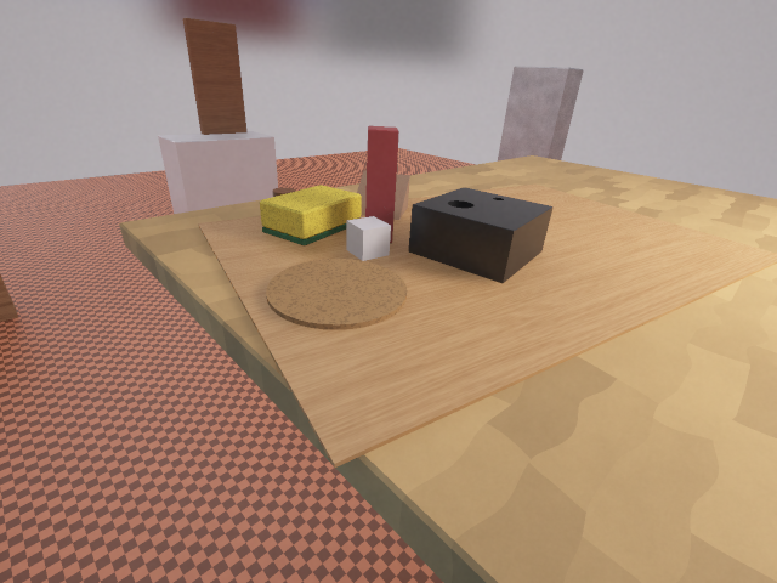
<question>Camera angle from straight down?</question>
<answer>62°</answer>
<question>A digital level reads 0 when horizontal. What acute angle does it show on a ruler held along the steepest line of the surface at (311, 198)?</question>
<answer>0°</answer>
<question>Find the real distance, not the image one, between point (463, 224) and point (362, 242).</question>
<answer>9 cm</answer>
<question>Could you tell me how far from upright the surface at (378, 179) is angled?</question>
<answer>0°</answer>
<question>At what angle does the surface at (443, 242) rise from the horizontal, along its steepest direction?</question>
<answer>90°</answer>
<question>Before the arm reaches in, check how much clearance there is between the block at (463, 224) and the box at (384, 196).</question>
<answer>2 cm</answer>
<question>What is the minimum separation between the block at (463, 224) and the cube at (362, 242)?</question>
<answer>2 cm</answer>
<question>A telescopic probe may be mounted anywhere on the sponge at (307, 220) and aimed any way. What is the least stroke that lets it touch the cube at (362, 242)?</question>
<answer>4 cm</answer>
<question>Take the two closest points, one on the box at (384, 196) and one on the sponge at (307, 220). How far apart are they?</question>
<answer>2 cm</answer>
